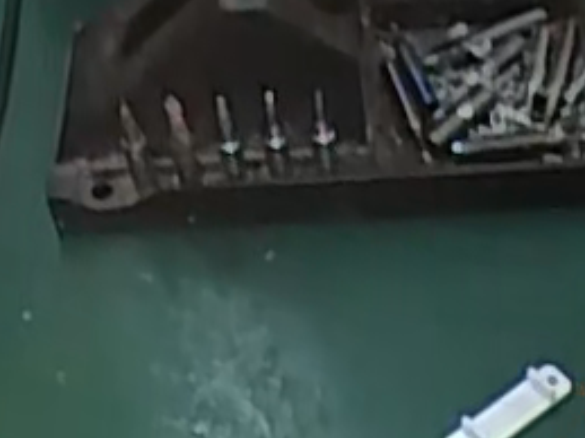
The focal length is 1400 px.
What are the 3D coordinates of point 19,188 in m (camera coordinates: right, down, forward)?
(-0.079, -0.009, 0.414)

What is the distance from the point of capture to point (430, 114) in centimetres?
40.7

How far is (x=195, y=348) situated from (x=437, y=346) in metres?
0.064

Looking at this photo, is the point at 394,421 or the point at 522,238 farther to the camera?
the point at 522,238

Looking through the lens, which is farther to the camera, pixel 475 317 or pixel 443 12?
pixel 443 12

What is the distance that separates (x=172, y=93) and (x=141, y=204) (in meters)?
0.039

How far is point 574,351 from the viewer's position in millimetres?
375

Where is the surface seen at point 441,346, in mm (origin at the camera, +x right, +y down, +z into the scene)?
(39, 34, 368)

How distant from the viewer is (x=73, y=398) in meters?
0.368

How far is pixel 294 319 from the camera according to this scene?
377mm

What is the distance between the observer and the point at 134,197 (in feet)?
1.287

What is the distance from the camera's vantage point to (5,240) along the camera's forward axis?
402mm

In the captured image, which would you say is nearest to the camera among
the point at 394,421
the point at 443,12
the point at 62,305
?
the point at 394,421

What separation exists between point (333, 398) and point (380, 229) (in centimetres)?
5.8

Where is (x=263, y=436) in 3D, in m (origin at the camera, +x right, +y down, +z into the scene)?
(-0.007, 0.055, 0.355)

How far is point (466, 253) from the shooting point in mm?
390

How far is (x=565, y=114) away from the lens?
407mm

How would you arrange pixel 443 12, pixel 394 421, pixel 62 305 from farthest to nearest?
pixel 443 12 > pixel 62 305 > pixel 394 421

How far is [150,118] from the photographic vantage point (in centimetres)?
37.5

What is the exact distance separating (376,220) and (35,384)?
0.103 metres

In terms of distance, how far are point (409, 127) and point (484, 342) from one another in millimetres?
71

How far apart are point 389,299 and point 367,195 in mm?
31
